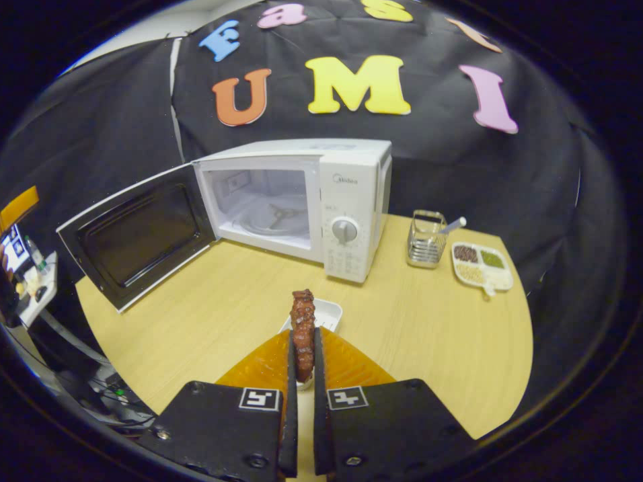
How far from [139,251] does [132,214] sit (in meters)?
0.10

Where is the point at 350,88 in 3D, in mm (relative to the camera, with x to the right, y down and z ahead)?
(117, -579, 550)

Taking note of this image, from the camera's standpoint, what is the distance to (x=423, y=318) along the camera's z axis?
1.068 ft

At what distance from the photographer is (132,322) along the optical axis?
0.962 feet

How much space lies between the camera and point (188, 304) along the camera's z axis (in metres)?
0.36

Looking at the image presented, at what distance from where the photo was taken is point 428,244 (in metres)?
0.43

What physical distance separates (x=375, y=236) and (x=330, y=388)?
0.34 meters

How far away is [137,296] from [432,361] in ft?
1.98

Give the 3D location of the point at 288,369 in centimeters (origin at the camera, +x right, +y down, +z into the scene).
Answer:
(-1.5, 7.3, 8.9)

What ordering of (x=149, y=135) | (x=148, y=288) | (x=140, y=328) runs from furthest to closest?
(x=149, y=135), (x=148, y=288), (x=140, y=328)

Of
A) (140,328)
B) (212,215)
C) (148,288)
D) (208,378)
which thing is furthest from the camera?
(212,215)

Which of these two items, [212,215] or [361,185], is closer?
[361,185]

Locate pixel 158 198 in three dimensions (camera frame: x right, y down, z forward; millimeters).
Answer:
(-356, -111, 369)

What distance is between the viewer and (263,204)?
2.131 ft

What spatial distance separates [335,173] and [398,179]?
1.569 feet

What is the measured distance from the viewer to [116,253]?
0.30 metres

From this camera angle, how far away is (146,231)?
1.183 feet

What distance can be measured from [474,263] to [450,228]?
0.474 ft

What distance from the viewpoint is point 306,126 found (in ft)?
2.22

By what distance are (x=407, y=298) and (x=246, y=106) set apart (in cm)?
91.7

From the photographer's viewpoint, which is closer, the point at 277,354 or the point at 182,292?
the point at 277,354

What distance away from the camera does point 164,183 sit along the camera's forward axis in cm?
37.0
